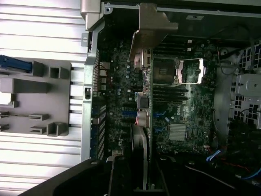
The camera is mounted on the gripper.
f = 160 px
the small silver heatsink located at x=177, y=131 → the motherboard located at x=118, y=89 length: 19.2 cm.
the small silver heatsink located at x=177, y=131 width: 4.6 cm.
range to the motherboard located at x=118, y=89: 42.0 cm.
